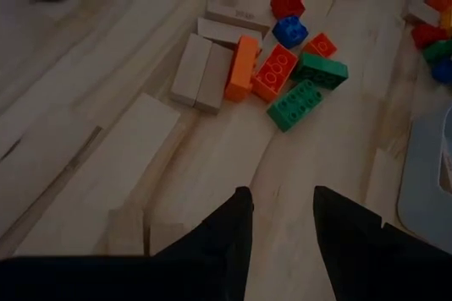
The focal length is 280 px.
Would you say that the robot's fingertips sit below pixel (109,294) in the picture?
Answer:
No.
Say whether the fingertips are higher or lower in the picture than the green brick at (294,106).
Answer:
Lower.
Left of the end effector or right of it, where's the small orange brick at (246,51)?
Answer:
Left.
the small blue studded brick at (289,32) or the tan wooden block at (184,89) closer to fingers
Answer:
The tan wooden block.
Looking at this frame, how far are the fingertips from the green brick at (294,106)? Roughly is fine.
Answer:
Approximately 21 cm.
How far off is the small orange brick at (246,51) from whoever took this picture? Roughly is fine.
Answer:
Approximately 29 cm.
